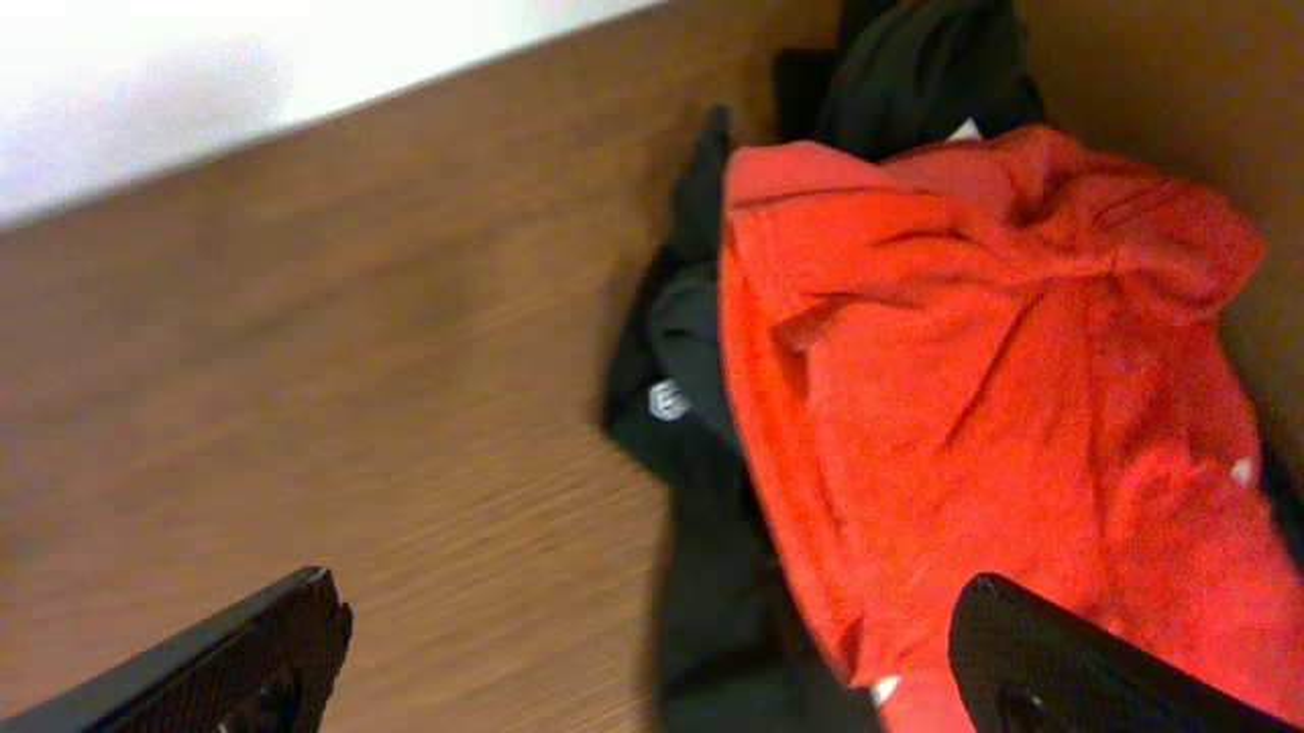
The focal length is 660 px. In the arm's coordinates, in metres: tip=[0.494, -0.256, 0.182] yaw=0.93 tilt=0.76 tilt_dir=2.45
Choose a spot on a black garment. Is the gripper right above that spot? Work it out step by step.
Black garment: pixel (744, 679)
Where the gripper would land: (627, 597)
Error right in the image ≈ 0.046 m
Error up in the image ≈ -0.030 m
Image right, in the arm's axes = (cos(yaw), sin(yaw)) = (cos(0.93), sin(0.93)) = (0.598, 0.802)
Image up, in the arm's axes = (-sin(yaw), cos(yaw)) = (-0.802, 0.598)
Move = error right · image right + error up · image up = 0.046 · (0.598, 0.802) + (-0.030) · (-0.802, 0.598) = (0.052, 0.019) m
Target = tip + move = (0.494, -0.256) + (0.052, 0.019) = (0.546, -0.237) m
Distance to move = √(0.052² + 0.019²) = 0.055 m
Lined up (within 0.02 m)? 0.055 ≥ 0.02, so no
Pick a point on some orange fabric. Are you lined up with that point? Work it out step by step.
Orange fabric: pixel (993, 414)
Where the gripper would land: (627, 597)
Error right in the image ≈ 0.142 m
Error up in the image ≈ 0.069 m
Image right, in the arm's axes = (cos(yaw), sin(yaw)) = (cos(0.93), sin(0.93)) = (0.598, 0.802)
Image up, in the arm's axes = (-sin(yaw), cos(yaw)) = (-0.802, 0.598)
Move = error right · image right + error up · image up = 0.142 · (0.598, 0.802) + 0.069 · (-0.802, 0.598) = (0.030, 0.155) m
Target = tip + move = (0.494, -0.256) + (0.030, 0.155) = (0.524, -0.101) m
Distance to move = √(0.030² + 0.155²) = 0.158 m
Lined up (within 0.02 m)? 0.158 ≥ 0.02, so no
